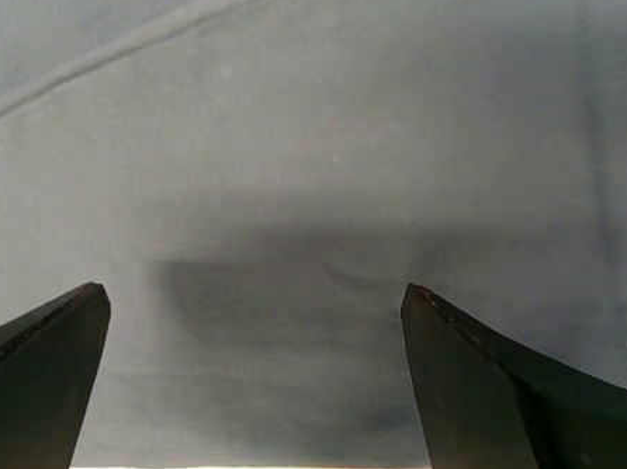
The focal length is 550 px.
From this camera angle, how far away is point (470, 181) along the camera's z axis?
141 mm

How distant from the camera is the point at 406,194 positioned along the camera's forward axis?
0.146 m

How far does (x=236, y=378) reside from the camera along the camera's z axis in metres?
0.182

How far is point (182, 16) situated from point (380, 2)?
0.168 ft

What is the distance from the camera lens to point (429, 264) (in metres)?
0.152

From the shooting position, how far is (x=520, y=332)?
153 mm

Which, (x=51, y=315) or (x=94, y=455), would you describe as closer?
(x=51, y=315)

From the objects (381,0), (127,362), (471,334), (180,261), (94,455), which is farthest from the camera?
(94,455)

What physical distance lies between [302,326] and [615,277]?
0.278ft

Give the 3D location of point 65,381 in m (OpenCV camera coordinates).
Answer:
(-0.054, 0.032, 0.116)

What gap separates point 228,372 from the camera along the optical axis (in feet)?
0.598

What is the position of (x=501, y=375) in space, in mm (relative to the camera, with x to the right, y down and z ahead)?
(30, 22, 89)

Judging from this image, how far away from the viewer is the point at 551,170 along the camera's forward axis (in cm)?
13.6

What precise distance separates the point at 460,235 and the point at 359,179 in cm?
3.0

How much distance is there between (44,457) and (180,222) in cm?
7.7

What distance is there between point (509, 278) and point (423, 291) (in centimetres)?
2.5

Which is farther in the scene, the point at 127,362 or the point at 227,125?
the point at 127,362

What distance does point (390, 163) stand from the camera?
0.472 feet

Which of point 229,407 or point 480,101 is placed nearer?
point 480,101

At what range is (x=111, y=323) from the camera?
0.186m

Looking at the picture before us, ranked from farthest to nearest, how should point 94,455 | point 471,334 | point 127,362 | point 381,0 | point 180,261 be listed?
1. point 94,455
2. point 127,362
3. point 180,261
4. point 381,0
5. point 471,334

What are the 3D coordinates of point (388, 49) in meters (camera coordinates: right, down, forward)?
(0.018, -0.044, 0.134)

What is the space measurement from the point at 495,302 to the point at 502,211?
26mm
